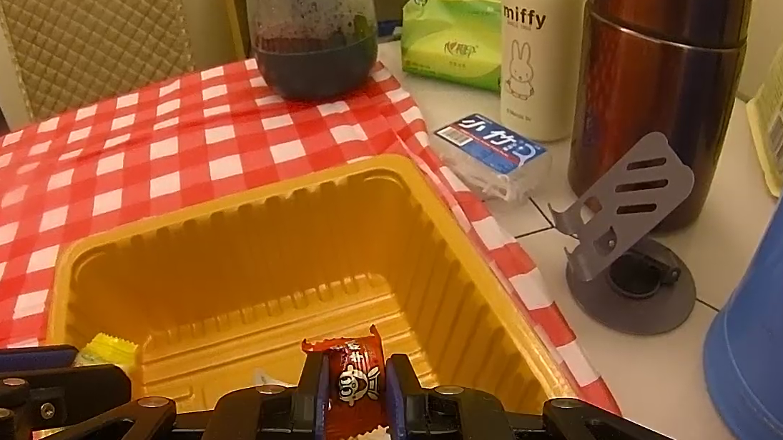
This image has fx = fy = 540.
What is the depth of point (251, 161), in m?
0.446
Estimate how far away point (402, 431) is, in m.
0.098
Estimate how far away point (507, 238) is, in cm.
34.0
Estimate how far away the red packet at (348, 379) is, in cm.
14.3
